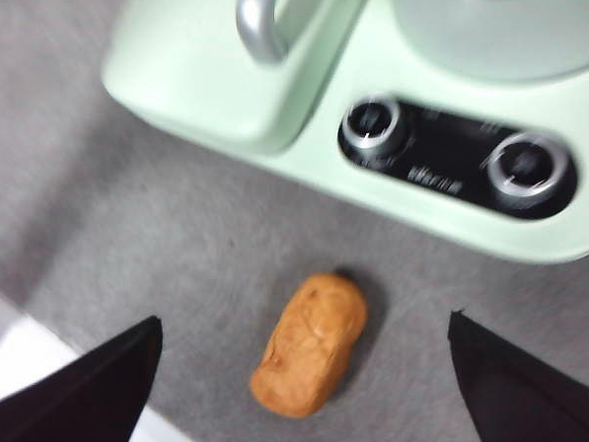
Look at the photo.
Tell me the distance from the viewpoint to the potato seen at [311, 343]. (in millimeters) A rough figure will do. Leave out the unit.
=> 263
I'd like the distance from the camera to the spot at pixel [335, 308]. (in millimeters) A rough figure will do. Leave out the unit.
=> 269
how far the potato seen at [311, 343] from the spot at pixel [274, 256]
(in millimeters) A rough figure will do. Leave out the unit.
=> 92
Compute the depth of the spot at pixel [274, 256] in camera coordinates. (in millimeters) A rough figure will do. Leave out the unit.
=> 339
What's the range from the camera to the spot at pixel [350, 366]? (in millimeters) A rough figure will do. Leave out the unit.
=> 297
